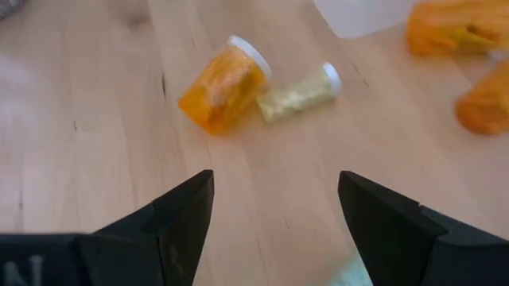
Input: Image-frame direction for moving the orange bottle at (x=216, y=100) into line with the gripper: left or right?
Output: Right
Input: would the gripper's fingertips end up beyond the orange bottle at (x=216, y=100) after going 6 cm forward? Answer yes or no.
Output: No
Input: State whether the gripper appears to the left or right of the yellowish bottle at (x=281, y=102) in the photo.
Output: Left
Input: Would the white cap at (x=329, y=70) come within reach after the fingertips travel 5 cm straight toward it? Answer yes or no.
Output: No
Input: Would the gripper's fingertips be past the yellowish bottle at (x=281, y=102) after a 7 cm push forward? Answer yes or no.
Output: No
